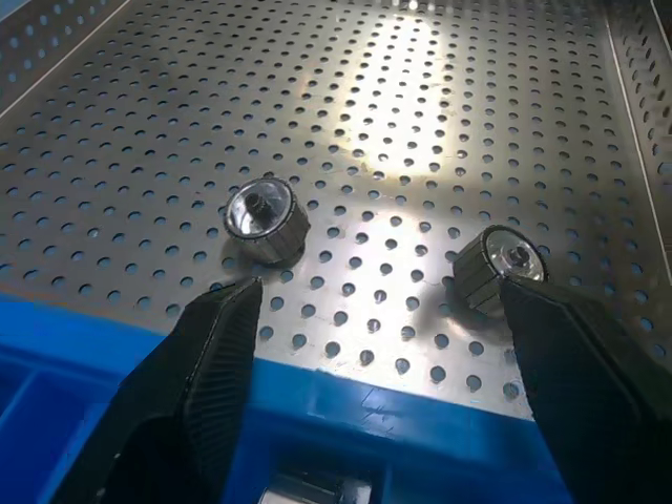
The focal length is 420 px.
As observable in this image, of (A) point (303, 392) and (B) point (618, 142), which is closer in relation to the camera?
(A) point (303, 392)

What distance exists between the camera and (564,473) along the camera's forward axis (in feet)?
0.244

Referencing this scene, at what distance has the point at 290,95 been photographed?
26.9 centimetres

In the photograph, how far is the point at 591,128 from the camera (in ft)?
0.857

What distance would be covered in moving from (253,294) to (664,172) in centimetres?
24.7

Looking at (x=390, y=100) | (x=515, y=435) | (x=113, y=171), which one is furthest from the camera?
(x=390, y=100)

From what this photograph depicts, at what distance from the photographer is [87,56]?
295 mm

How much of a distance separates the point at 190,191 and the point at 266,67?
0.396ft

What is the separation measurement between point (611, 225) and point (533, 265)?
3.13 inches

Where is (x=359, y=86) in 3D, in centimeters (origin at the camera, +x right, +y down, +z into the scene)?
(1.5, -11.4, 27.7)

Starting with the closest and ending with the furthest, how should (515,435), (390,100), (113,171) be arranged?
(515,435) → (113,171) → (390,100)

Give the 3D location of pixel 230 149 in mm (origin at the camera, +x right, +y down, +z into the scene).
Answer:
(-64, -63, 243)

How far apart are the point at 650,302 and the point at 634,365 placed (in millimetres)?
164

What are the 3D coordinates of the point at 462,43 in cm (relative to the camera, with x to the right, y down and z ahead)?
(9.6, -16.3, 31.1)

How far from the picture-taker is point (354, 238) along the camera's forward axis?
207 millimetres

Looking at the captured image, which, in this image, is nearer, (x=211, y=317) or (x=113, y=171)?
(x=211, y=317)

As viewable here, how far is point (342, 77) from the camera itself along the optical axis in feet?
0.926

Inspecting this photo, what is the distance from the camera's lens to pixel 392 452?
0.100 m

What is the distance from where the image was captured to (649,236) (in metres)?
0.214

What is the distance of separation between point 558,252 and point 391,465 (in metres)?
0.150

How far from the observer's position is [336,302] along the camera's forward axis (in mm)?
188

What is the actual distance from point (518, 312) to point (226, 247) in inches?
5.78

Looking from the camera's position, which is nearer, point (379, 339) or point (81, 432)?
point (81, 432)
